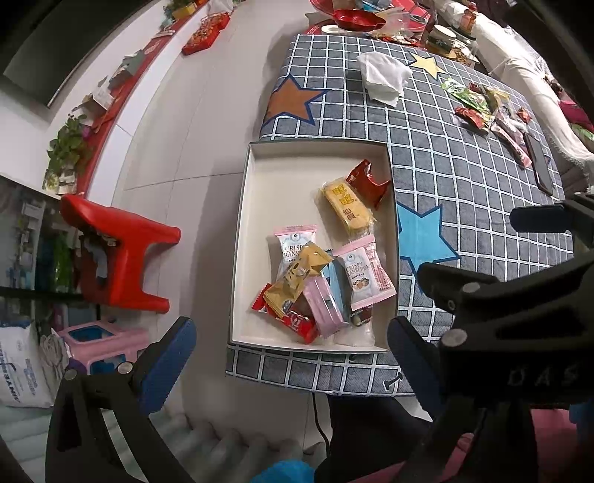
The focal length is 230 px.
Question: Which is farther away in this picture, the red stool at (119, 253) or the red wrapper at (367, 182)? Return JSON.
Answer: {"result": "red stool"}

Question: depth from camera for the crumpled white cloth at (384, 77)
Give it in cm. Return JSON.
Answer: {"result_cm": 30}

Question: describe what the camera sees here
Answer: A wrist-level view looks down at a shallow box of wrapped snacks on a table in a home, with a red plastic stool on the tiled floor to the left and black gripper parts in the foreground.

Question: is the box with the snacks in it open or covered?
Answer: Open, no lid on

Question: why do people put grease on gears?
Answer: Grease cuts friction and wear between the gear teeth.

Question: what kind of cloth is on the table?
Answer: Grey checked cloth with stars

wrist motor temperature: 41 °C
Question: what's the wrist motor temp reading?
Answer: The wrist motor is at 41 °C.

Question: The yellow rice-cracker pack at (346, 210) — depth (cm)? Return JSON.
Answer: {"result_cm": 28}

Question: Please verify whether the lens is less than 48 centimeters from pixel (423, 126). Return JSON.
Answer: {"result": true}

